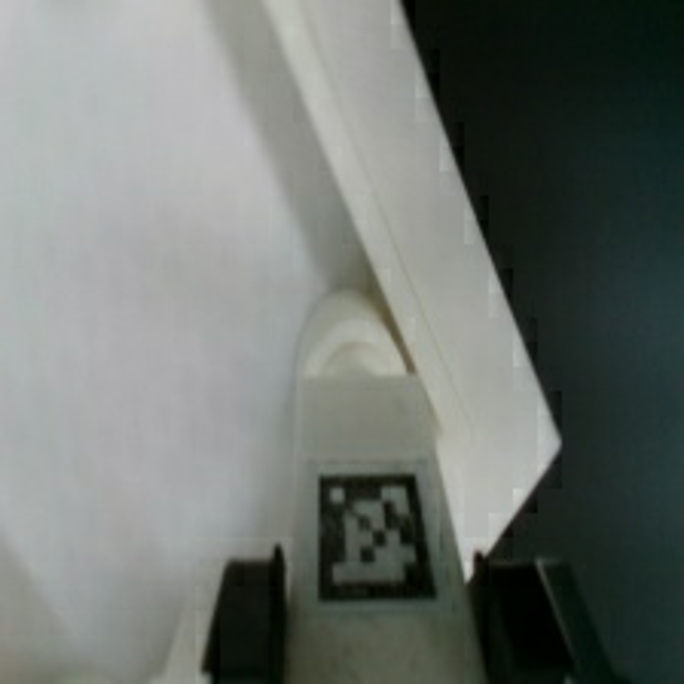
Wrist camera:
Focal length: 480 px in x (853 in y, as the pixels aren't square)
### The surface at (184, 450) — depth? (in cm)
Relative to the camera, the surface at (184, 450) sits at a depth of 15.5 cm.

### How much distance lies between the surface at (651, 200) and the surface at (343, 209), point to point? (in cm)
In the real scene, the surface at (651, 200) and the surface at (343, 209) are separated by 10.7 cm, point to point.

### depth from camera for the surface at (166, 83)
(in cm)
The surface at (166, 83) appears at a camera distance of 14.0 cm.

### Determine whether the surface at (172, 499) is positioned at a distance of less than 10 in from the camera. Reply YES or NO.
YES

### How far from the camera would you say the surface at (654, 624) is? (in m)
In camera coordinates, the surface at (654, 624) has a depth of 0.190 m.

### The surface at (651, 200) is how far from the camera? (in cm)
From where the picture was taken, the surface at (651, 200) is about 16.7 cm away.

